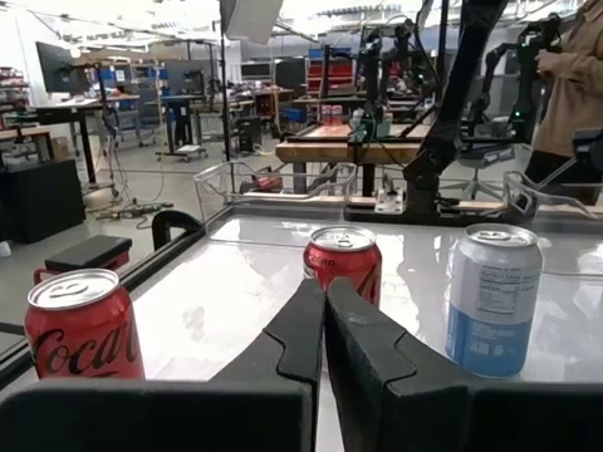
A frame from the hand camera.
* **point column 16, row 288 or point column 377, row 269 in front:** Point column 377, row 269
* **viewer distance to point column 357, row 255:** 12.7 inches
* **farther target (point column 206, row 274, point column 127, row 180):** Point column 127, row 180
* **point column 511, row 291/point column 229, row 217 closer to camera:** Point column 511, row 291
